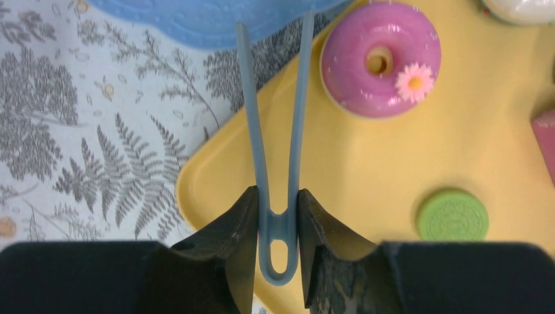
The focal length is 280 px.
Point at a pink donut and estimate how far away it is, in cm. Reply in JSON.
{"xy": [380, 58], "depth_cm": 18.0}
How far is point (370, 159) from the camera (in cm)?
19.6
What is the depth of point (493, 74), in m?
0.177
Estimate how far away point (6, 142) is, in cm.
23.5
